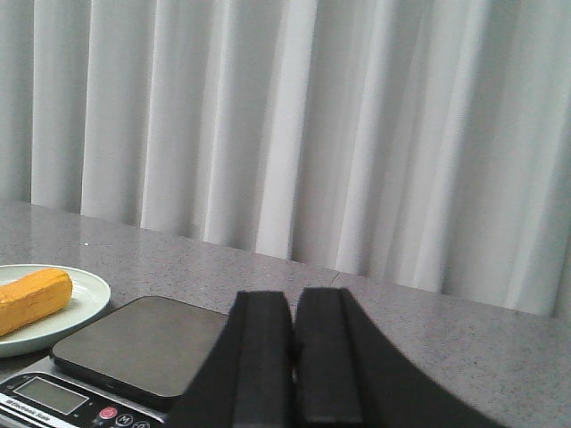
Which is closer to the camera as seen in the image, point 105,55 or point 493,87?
point 493,87

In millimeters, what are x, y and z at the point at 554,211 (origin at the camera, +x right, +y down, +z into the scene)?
(392, 12, 639)

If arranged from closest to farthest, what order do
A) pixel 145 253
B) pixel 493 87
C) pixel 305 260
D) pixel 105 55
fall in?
pixel 493 87 → pixel 145 253 → pixel 305 260 → pixel 105 55

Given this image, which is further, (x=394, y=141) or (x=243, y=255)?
(x=243, y=255)

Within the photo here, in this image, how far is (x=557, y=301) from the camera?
67.2 centimetres

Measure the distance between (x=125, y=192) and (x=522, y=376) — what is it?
76.1 cm

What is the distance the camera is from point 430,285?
715 millimetres

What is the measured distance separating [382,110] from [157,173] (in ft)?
1.44

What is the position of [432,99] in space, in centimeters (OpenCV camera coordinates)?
(23.2, -16.2, 68.5)

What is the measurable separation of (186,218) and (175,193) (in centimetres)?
5.8

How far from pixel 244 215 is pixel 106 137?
12.77 inches

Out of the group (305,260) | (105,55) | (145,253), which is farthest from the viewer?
(105,55)

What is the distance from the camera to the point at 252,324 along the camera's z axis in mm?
92

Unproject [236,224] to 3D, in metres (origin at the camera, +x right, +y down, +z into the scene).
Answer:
(-0.087, 0.039, 0.836)

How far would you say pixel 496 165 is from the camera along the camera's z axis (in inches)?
26.47

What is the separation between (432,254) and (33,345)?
0.56 m

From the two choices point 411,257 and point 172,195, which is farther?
point 172,195

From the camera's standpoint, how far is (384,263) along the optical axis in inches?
29.52

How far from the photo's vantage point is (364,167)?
0.71 metres

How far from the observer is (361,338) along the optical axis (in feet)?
0.28

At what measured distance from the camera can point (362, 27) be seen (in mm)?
708

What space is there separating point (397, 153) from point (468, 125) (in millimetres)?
112

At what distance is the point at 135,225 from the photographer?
0.93 m
